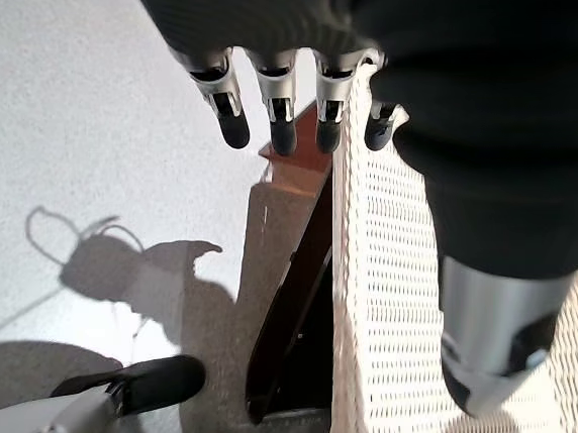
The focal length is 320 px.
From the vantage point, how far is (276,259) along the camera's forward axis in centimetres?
65.3

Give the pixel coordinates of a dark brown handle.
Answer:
[293,278]

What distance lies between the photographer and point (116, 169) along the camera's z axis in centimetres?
58.3

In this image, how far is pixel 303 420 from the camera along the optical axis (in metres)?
0.577

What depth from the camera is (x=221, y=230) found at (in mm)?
624

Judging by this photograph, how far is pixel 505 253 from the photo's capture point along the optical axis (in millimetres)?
64

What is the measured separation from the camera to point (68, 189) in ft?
1.780

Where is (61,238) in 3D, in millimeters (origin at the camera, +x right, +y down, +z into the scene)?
(-371, 37, 518)

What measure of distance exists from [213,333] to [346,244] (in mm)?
405

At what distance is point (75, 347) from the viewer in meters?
0.479

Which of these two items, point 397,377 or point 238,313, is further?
point 238,313

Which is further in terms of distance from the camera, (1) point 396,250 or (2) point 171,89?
(2) point 171,89

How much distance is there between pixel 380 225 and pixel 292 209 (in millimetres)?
409

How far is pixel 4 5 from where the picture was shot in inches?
23.48

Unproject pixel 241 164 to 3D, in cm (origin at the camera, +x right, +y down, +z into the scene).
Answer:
(-10.4, -11.3, 69.1)

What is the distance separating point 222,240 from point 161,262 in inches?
4.67

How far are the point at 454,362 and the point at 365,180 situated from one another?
24.0 centimetres

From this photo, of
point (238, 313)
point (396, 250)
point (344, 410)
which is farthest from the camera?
point (238, 313)
